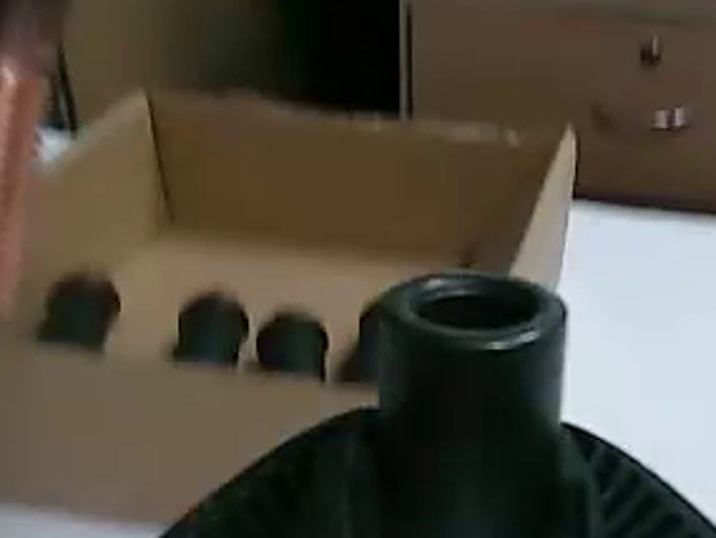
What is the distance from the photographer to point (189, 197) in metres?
0.43

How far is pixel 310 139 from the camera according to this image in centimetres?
40.4

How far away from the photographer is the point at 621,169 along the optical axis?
1231 mm

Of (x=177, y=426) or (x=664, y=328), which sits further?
(x=664, y=328)

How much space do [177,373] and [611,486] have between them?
158 mm

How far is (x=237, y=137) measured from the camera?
1.351ft

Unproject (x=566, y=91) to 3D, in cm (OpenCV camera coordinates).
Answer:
(22.5, -19.2, 121.0)

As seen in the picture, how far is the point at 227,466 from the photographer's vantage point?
272 millimetres

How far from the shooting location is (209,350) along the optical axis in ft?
1.07

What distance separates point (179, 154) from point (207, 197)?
0.060 ft

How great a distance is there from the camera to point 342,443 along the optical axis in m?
0.13

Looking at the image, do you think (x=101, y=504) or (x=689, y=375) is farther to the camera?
(x=689, y=375)

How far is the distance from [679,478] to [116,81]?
1118mm

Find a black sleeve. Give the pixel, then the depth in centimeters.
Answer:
(468, 436), 11.8 centimeters

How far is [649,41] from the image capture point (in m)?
1.16

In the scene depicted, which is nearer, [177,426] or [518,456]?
[518,456]

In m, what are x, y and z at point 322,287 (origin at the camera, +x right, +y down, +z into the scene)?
(-0.012, 0.007, 0.394)

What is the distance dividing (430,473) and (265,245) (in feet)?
1.00
